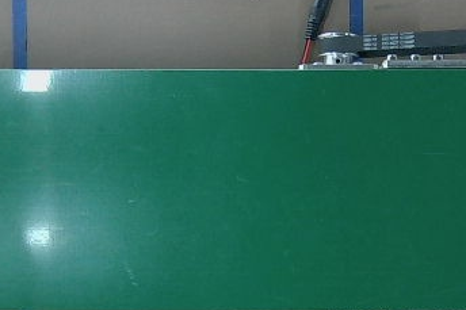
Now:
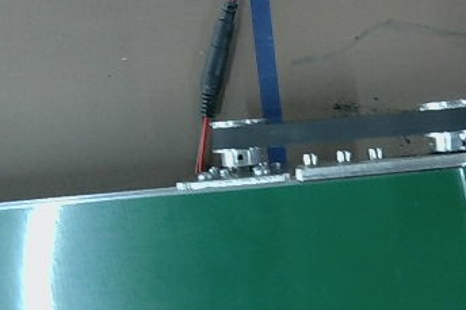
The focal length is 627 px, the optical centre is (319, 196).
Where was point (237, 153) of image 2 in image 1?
[336, 56]
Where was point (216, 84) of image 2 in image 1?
[320, 16]
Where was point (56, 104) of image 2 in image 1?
[202, 21]
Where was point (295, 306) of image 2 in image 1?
[372, 158]
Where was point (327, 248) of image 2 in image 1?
[398, 118]
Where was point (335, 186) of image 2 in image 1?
[409, 73]
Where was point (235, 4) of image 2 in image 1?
out of view
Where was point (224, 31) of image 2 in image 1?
out of view
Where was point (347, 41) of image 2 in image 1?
out of view
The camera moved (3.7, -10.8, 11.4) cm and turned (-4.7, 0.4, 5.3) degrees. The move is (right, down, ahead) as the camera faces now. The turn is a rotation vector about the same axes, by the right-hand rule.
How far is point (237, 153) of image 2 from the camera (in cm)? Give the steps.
Same point in image 1: (336, 56)
Lens distortion: small
Without the rotation = (336, 56) rotated by (4.7, -0.4, -5.3) degrees = (316, 0)
Parallax in y = 0 - 153 = -153 px
Pixels from centre = 0 - 196 = -196 px
Depth = (focal length * move down - pixels from centre * move ahead) / parallax = (627 * (-10.8) - (-196) * 11.4) / (-153) = (-6771.6 - (-2234.4)) / (-153) = -4537.2 / (-153) = 29.7 cm
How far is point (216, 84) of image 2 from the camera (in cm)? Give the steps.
Same point in image 1: (320, 16)
Lens distortion: small
Without the rotation = (320, 16) rotated by (4.7, -0.4, -5.3) degrees = (296, -40)
Parallax in y = -40 - 84 = -124 px
Pixels from centre = -40 - 196 = -236 px
Depth = (focal length * move down - pixels from centre * move ahead) / parallax = (627 * (-10.8) - (-236) * 11.4) / (-124) = (-6771.6 - (-2690.4)) / (-124) = -4081.2 / (-124) = 32.9 cm
